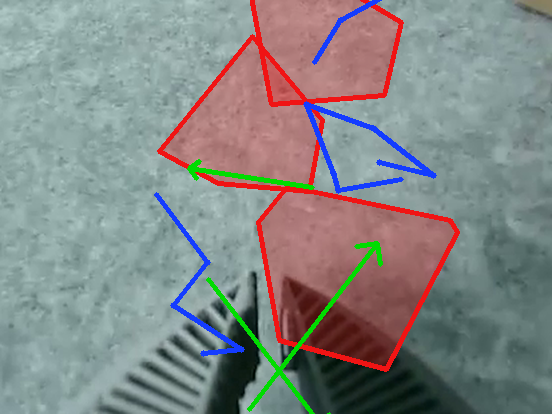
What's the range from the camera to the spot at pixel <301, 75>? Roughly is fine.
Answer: approximately 193mm
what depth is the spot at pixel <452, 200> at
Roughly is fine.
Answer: approximately 172mm
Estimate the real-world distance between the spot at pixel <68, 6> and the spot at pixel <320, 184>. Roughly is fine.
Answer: approximately 111mm
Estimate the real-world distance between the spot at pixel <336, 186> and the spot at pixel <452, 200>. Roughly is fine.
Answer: approximately 34mm
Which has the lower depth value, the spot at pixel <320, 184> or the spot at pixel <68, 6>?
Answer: the spot at pixel <320, 184>
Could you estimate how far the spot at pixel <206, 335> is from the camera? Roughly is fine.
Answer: approximately 103mm
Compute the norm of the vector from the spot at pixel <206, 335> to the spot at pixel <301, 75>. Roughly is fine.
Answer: approximately 112mm
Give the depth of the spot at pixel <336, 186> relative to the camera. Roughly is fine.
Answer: approximately 178mm
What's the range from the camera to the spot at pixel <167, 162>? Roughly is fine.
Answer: approximately 188mm
